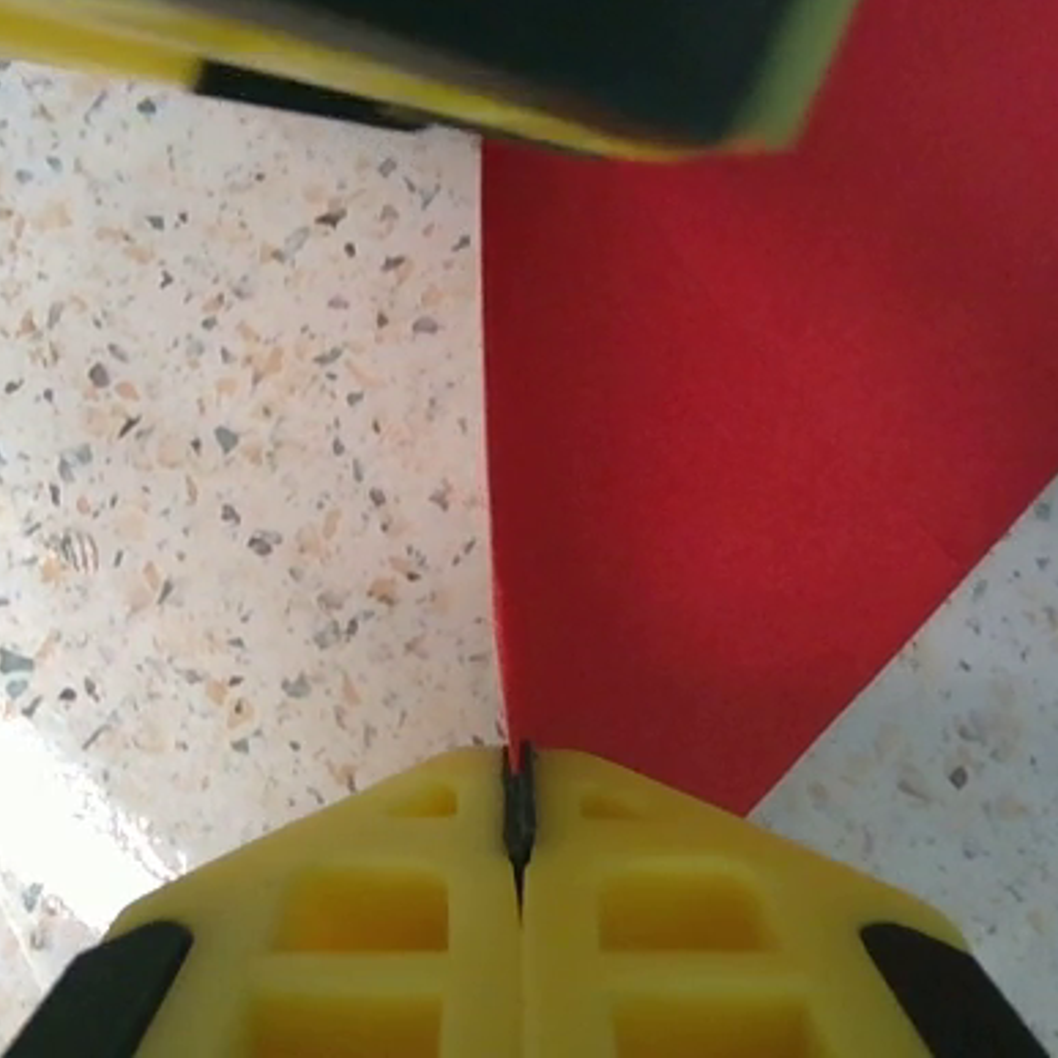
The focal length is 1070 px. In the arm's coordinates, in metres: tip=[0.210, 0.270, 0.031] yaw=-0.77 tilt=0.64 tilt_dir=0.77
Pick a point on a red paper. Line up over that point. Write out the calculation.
Red paper: pixel (785, 381)
Going straight down, the gripper lands at: (518, 770)
Gap right in the image ≈ 0.030 m
Gap up in the image ≈ 0.042 m
Image right, in the arm's axes = (cos(yaw), sin(yaw)) = (cos(-0.77), sin(-0.77)) = (0.718, -0.696)
Image up, in the arm's axes = (-sin(yaw), cos(yaw)) = (0.696, 0.718)
Move = gap right * image right + gap up * image up = 0.030 * (0.718, -0.696) + 0.042 * (0.696, 0.718) = (0.051, 0.009) m
New position = tip + move = (0.210, 0.270) + (0.051, 0.009) = (0.261, 0.279) m
Length of the move = sqrt(0.051^2 + 0.009^2) = 0.052 m
Lined up to begin with (within 0.02 m)? 0.052 >= 0.02, so no
